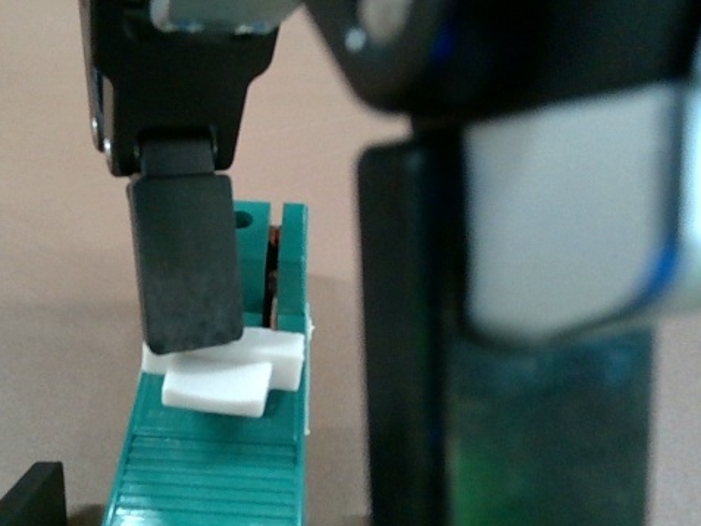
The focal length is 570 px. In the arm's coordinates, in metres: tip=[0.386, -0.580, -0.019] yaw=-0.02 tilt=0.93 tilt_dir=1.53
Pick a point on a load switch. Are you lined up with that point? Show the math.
Load switch: pixel (212, 488)
Spot straight below the gripper: (231, 497)
Gap right in the image ≈ -0.003 m
Gap up in the image ≈ -0.016 m
Image right, in the arm's axes = (cos(yaw), sin(yaw)) = (cos(-0.02), sin(-0.02)) = (1.000, -0.020)
Image up, in the arm's axes = (-sin(yaw), cos(yaw)) = (0.020, 1.000)
Move = gap right × image right + gap up × image up = -0.003 × (1.000, -0.020) + (-0.016) × (0.020, 1.000) = (-0.003, -0.016) m
Goal = tip + move = (0.386, -0.580) + (-0.003, -0.016) = (0.383, -0.596) m
Distance to move = √((-0.003)² + (-0.016)²) = 0.016 m
Lined up (within 0.02 m)? 0.016 < 0.02, so yes
